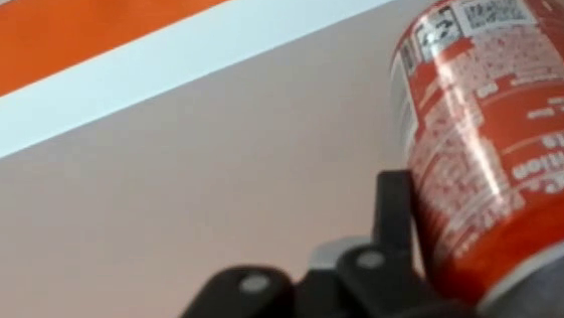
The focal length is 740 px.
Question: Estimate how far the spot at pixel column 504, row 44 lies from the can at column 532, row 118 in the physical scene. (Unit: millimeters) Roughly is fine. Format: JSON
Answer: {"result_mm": 29}

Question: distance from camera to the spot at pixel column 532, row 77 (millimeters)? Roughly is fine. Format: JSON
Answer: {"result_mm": 139}

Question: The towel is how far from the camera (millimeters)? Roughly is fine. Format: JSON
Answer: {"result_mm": null}

